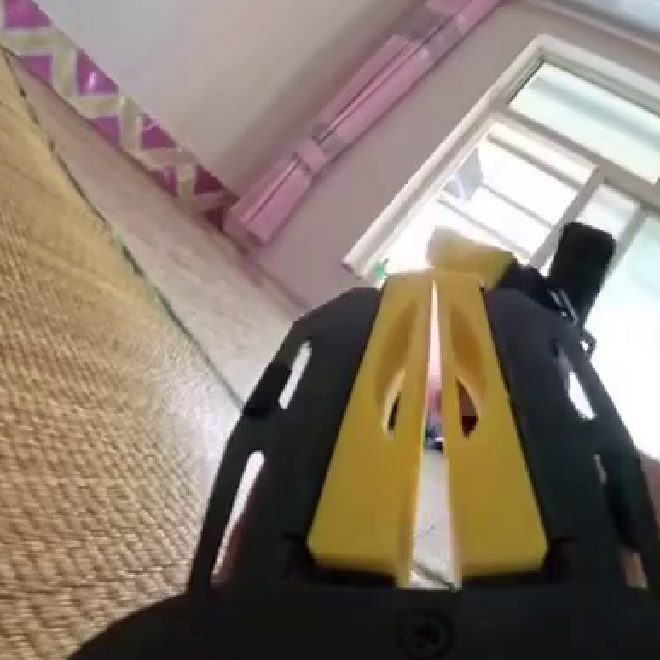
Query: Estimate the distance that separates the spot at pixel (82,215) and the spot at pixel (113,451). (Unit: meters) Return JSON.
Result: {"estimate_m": 0.69}
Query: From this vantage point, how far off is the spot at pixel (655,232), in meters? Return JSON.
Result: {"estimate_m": 2.89}
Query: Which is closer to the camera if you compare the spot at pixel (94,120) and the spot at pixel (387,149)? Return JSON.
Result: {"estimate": "spot at pixel (94,120)"}
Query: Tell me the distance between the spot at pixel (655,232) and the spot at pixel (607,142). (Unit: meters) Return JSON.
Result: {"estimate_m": 0.86}
